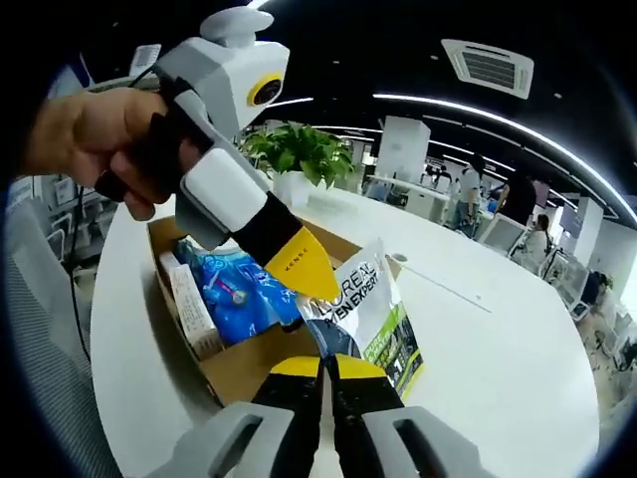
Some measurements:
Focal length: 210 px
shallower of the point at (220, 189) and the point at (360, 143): The point at (220, 189)
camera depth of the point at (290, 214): 0.085 metres
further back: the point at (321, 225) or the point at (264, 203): The point at (321, 225)
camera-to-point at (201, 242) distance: 0.084 metres
